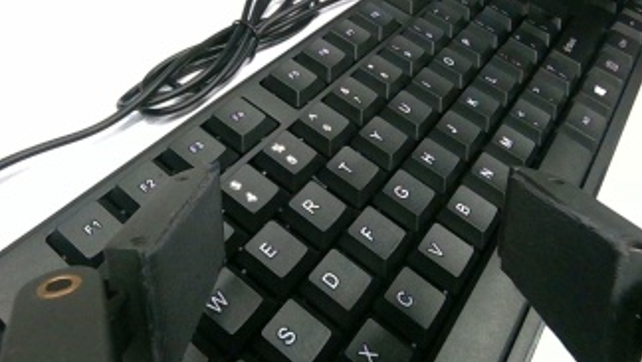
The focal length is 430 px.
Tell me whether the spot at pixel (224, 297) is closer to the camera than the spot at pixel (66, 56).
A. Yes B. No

A

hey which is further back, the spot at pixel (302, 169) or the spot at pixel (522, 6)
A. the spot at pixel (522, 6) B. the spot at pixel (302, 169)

A

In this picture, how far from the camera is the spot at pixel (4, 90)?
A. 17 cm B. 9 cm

A

